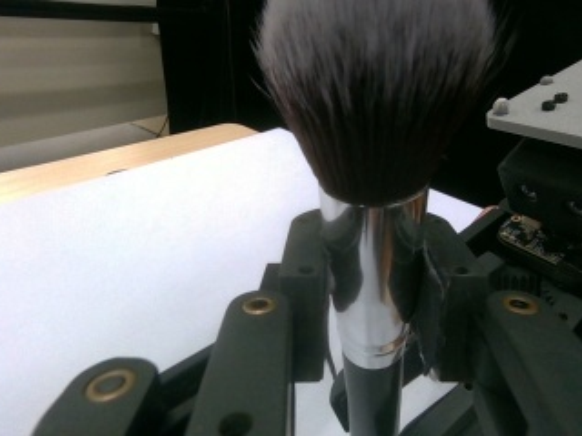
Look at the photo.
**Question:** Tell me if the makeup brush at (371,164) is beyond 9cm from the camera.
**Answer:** no

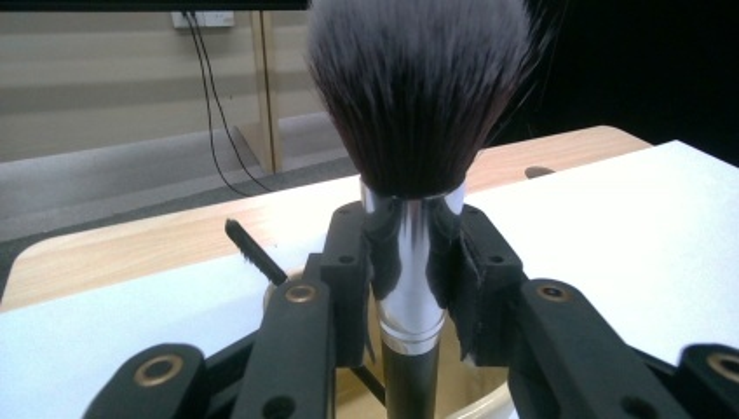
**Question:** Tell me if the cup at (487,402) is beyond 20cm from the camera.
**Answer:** no

